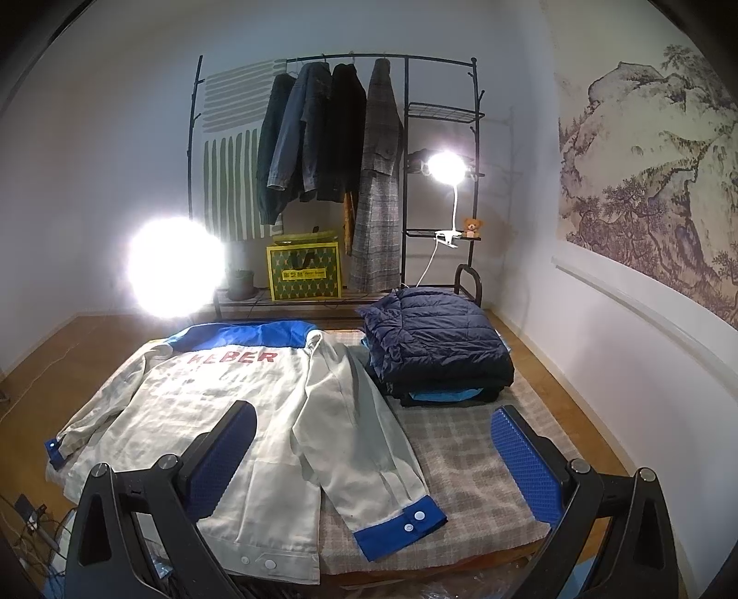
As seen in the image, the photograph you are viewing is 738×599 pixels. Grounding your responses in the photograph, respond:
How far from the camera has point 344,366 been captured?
1.967 ft

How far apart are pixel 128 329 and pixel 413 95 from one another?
2.15 meters

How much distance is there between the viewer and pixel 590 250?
2.855 feet

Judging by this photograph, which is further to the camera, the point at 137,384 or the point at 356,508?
the point at 137,384

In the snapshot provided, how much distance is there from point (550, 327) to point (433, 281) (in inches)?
28.15

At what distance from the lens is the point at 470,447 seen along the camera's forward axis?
43.4 cm

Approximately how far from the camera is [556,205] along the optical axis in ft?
3.45

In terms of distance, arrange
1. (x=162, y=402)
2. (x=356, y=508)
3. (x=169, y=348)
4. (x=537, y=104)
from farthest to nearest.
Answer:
(x=537, y=104) → (x=169, y=348) → (x=162, y=402) → (x=356, y=508)

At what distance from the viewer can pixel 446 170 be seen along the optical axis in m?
0.99

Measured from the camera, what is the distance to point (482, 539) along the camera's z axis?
278 mm

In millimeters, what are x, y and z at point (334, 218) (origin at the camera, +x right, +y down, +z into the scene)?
(-172, -496, 1345)

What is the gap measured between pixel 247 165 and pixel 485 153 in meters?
1.28

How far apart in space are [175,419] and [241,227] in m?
1.00

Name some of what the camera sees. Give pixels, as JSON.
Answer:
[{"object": "ring light", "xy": [173, 267]}]

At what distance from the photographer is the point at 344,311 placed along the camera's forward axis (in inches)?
52.38

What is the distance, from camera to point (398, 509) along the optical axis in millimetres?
335

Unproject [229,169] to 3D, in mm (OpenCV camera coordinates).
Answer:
(-641, -684, 1063)

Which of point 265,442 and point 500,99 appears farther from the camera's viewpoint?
point 500,99
